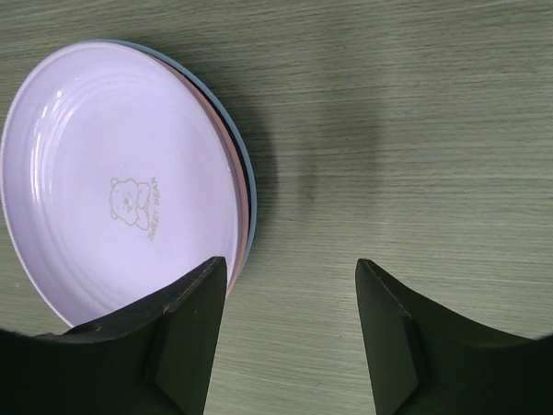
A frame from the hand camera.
would 4.8 cm of forward travel leave the gripper short of the pink plate at [121, 197]
Reply YES or NO.
YES.
Left or right: where is the light blue plate at [142, 48] relative to the jaws?
left
Which way should the end effector shift to line up with the pink plate at [121, 197], left or right?
left
